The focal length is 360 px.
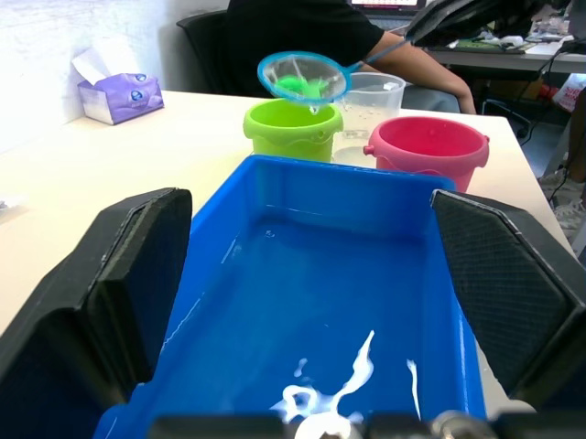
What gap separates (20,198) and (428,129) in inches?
20.13

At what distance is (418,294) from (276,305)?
11.3cm

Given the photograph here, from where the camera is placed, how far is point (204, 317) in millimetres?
275

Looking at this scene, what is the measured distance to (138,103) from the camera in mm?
665

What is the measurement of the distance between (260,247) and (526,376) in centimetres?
29.1

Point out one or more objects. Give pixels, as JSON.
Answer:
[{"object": "clear cup", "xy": [371, 97]}]

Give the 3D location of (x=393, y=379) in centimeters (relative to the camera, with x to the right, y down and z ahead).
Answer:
(6.5, 10.1, 22.7)

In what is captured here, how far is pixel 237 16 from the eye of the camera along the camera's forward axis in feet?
2.944

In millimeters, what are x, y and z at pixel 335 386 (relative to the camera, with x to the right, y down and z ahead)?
(28, 104, 225)

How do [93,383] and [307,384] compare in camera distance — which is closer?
[93,383]

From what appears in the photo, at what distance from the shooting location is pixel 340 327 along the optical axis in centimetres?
26.1

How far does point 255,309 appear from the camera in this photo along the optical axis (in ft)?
0.920

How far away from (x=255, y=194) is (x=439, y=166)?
17.3 cm

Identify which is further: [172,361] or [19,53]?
[19,53]

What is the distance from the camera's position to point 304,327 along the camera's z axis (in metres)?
0.264

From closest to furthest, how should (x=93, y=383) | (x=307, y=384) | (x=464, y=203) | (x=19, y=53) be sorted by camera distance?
(x=93, y=383) → (x=464, y=203) → (x=307, y=384) → (x=19, y=53)

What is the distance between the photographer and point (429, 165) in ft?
1.048

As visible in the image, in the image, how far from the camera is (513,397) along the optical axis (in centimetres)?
6.9
